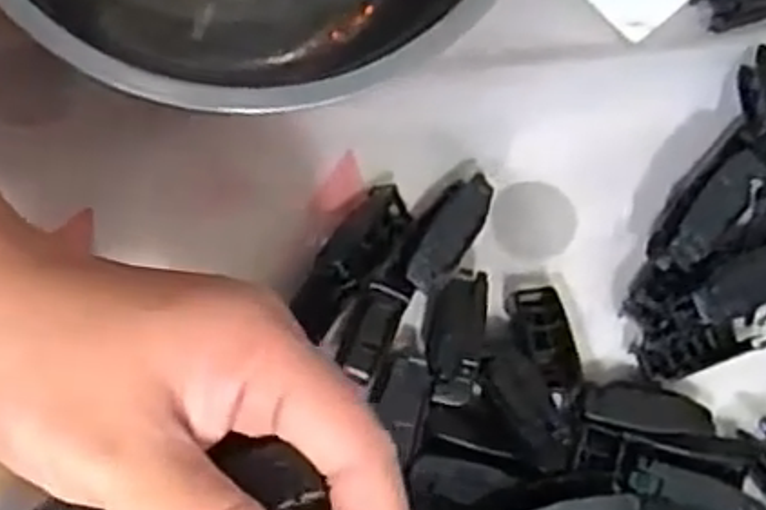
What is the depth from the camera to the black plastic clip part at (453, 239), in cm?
36.7
